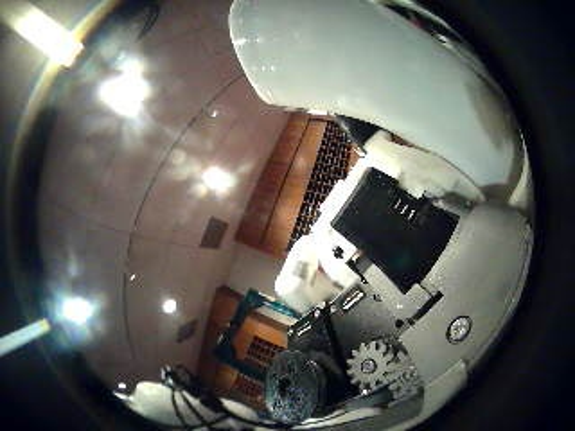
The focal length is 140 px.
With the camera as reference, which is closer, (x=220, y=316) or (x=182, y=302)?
(x=182, y=302)

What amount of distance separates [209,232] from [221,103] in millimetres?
2274

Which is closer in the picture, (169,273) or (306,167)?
(169,273)

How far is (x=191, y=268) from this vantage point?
2.097 metres

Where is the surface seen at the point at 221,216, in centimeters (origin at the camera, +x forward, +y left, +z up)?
(259.0, 127.3, -9.3)

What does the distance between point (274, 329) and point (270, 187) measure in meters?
3.260

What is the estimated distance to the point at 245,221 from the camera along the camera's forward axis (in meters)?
3.239

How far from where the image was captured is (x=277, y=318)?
2.726 m

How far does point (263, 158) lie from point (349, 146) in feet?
7.840

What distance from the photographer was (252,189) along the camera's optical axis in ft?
10.907

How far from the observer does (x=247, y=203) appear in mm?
3304

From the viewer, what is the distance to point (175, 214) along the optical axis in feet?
5.316

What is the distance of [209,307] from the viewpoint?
2.744 metres

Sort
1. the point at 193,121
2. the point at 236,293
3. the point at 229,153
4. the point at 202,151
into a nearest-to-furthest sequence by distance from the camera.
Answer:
the point at 193,121, the point at 202,151, the point at 229,153, the point at 236,293

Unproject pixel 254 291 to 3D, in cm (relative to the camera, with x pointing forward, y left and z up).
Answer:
(57.3, 14.6, -37.4)

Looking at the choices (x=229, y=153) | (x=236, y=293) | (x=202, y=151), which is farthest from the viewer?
(x=236, y=293)

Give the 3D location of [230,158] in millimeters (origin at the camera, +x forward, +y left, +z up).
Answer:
(2361, 1023, 991)

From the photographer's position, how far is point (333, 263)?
0.287 metres

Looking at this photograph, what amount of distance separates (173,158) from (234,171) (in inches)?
50.50

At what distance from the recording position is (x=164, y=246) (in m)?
1.524

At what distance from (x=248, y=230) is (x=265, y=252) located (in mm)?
641

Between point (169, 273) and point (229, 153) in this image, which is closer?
point (169, 273)

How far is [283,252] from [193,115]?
2923mm
